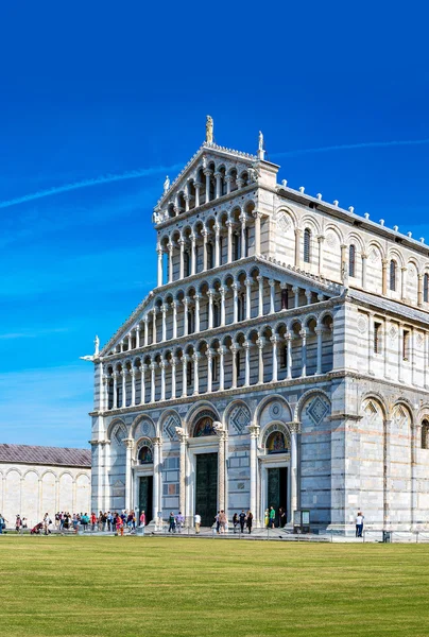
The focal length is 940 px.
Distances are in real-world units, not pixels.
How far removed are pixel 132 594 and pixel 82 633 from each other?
4155 millimetres

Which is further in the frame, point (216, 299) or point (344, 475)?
point (216, 299)

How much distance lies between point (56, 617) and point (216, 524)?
1491 inches

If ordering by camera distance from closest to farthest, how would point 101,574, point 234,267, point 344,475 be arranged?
point 101,574
point 344,475
point 234,267

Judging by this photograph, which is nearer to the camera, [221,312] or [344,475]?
[344,475]

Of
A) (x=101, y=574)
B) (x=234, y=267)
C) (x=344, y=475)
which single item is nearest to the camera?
(x=101, y=574)

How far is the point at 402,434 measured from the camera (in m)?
48.8

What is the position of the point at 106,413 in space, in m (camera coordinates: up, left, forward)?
(-6.32, 7.17, 62.19)

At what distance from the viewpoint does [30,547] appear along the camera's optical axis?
32938 mm

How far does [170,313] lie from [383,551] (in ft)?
99.2

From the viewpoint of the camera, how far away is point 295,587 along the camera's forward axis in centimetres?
1694

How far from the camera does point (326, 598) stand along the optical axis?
50.2ft

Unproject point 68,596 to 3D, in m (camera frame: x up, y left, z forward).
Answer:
(-4.63, 2.44, 15.60)

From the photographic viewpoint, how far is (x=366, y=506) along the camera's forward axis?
4619 centimetres

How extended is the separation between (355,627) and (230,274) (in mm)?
42206

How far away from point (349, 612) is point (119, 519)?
133ft

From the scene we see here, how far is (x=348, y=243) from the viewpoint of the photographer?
57.3m

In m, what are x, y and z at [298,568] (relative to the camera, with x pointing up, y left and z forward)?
(-5.79, -1.96, 21.67)

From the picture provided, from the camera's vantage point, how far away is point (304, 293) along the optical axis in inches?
1939

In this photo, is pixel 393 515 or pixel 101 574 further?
pixel 393 515

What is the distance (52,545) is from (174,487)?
20835mm

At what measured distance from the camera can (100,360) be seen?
63156 mm

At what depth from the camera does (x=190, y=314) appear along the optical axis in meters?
57.6
